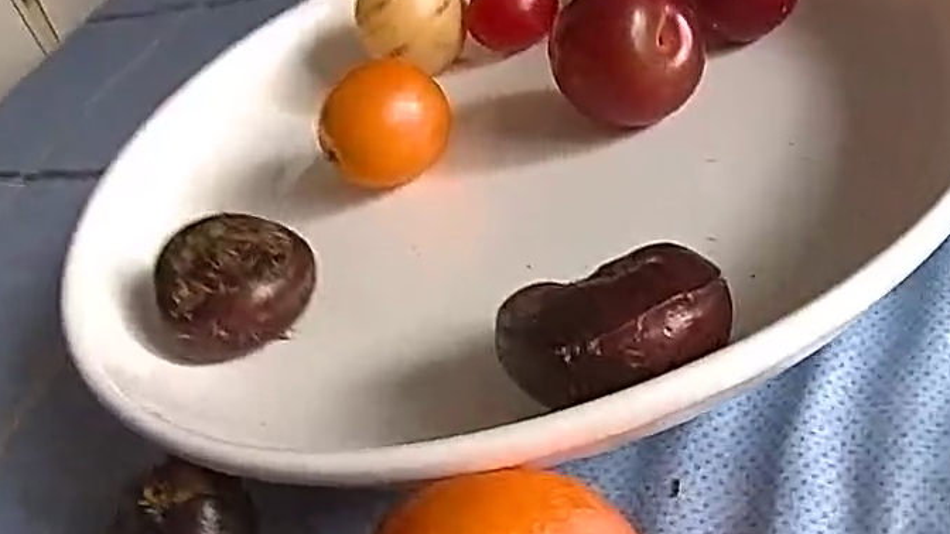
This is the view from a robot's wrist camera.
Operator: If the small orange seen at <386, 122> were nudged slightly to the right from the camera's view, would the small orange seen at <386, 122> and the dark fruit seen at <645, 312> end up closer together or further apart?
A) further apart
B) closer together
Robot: B)
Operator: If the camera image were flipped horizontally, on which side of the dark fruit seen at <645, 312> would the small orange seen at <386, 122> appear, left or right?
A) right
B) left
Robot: A)
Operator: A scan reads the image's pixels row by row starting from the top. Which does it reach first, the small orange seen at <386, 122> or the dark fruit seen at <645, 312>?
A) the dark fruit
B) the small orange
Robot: B)
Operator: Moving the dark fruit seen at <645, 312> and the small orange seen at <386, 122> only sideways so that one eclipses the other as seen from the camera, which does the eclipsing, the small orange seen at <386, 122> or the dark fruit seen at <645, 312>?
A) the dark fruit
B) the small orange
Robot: A)
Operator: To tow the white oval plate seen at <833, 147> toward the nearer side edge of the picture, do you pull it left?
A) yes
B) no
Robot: B)
